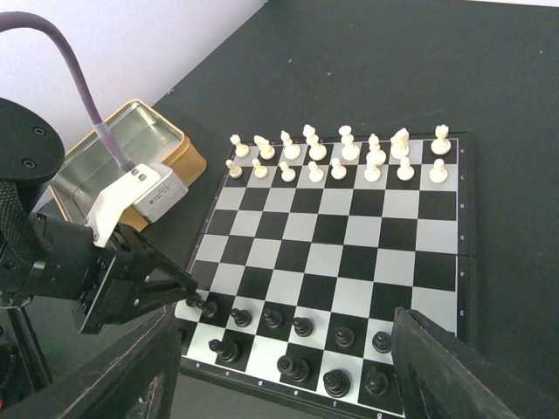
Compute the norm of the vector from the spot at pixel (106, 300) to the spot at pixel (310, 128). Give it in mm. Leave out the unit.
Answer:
246
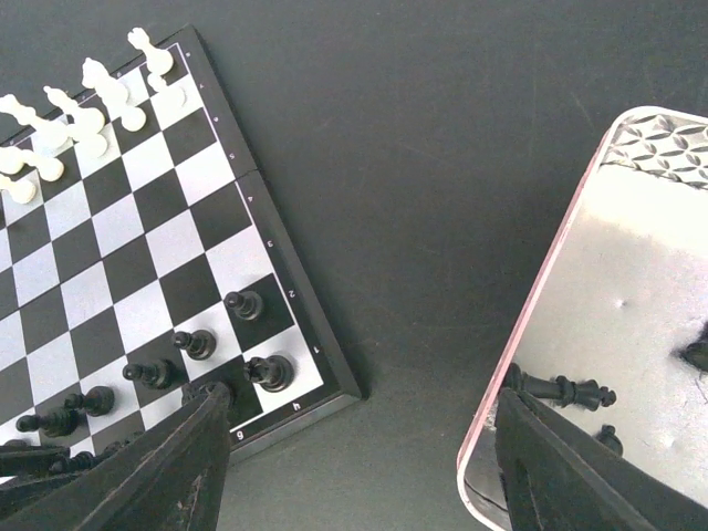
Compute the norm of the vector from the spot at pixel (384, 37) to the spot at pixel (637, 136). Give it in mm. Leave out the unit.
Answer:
163
